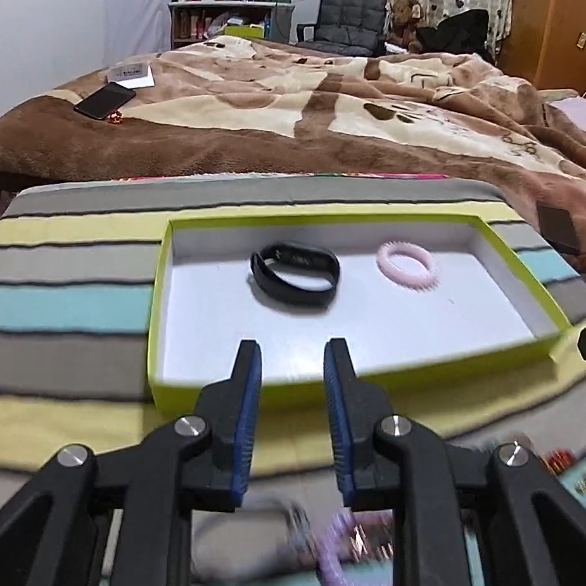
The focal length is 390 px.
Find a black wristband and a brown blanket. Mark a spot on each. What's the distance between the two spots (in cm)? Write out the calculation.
Black wristband: at (287, 253), depth: about 29.8 cm
Brown blanket: at (227, 105), depth: about 80.1 cm
Gap in the image plane: about 34.6 cm
Depth gap = 80.1 - 29.8 = 50.3 cm
Distance = sqrt(gap in the image plane^2 + depth gap^2) = sqrt(34.6^2 + 50.3^2) = 61.1 cm
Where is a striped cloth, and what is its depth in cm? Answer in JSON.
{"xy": [33, 356], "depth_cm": 20.6}
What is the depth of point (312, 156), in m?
0.625
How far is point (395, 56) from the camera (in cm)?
138.1
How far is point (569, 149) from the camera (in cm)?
85.7
